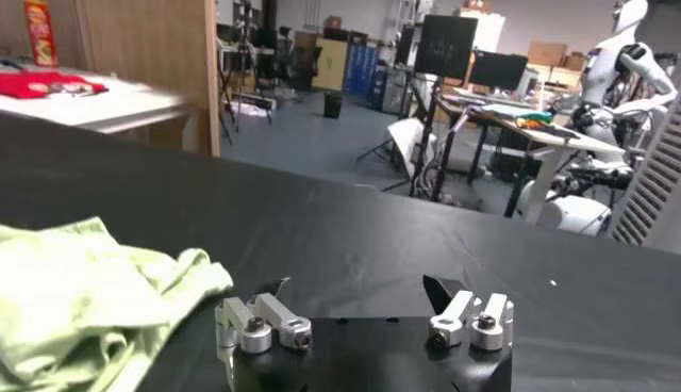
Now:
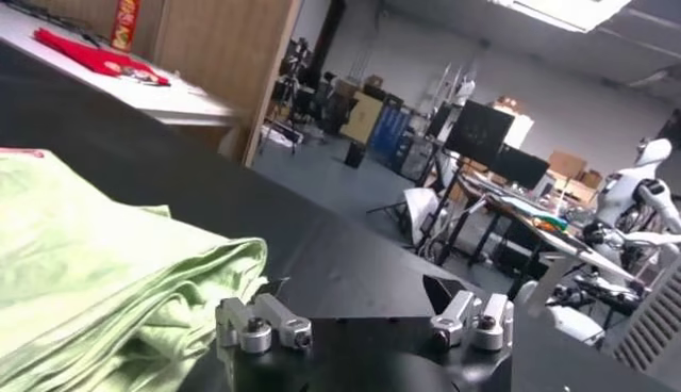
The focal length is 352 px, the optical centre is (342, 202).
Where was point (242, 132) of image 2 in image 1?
[202, 117]
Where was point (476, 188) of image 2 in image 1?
[456, 104]
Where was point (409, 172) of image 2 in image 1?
[390, 106]
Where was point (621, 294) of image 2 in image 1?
[616, 170]
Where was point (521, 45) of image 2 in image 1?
out of view
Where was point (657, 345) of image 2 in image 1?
[653, 210]
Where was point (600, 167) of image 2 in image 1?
[582, 47]
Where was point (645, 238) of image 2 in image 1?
[634, 107]
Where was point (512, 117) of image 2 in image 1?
[475, 20]
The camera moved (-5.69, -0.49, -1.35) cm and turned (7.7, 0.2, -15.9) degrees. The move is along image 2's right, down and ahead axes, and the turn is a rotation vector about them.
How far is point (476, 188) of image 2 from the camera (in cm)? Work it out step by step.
In image 1: (456, 104)
Lens distortion: small
Corrected for the turn = (456, 104) rotated by (-7.7, -0.2, 15.9) degrees = (468, 187)
Parallax in x = 468 - 476 = -8 px, too small to triangulate
Depth by eye ≈ 232.3 cm
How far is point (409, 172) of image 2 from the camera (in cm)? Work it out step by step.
In image 1: (390, 106)
Lens distortion: small
Corrected for the turn = (390, 106) rotated by (-7.7, -0.2, 15.9) degrees = (405, 171)
Parallax in x = 405 - 409 = -4 px, too small to triangulate
Depth by eye ≈ 638.5 cm
